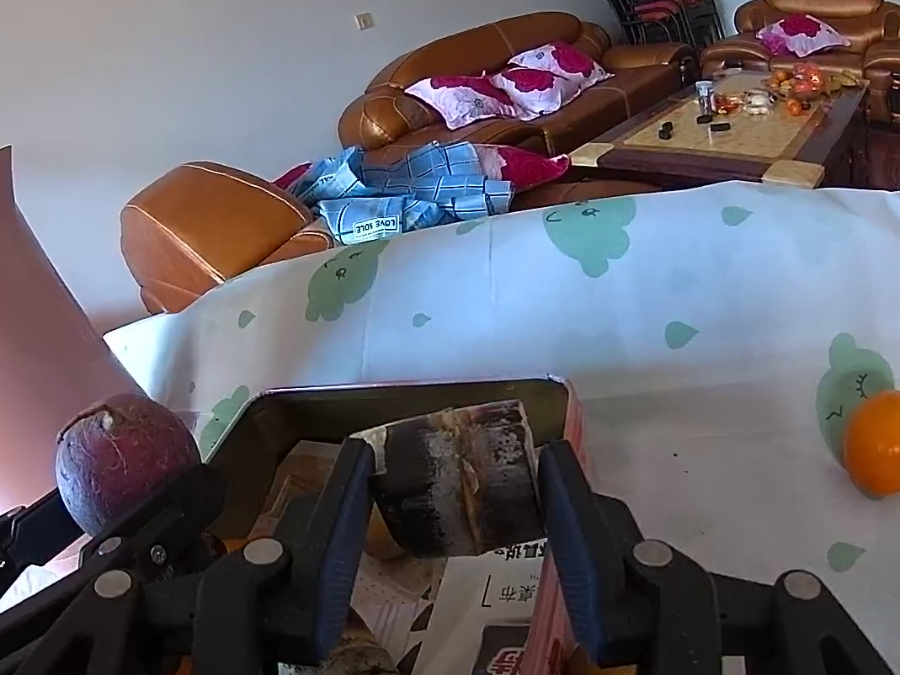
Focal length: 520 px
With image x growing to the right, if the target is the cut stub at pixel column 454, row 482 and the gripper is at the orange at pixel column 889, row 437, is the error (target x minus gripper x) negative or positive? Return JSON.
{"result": "negative"}
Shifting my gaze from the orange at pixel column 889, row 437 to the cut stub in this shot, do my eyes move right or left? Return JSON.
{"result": "left"}
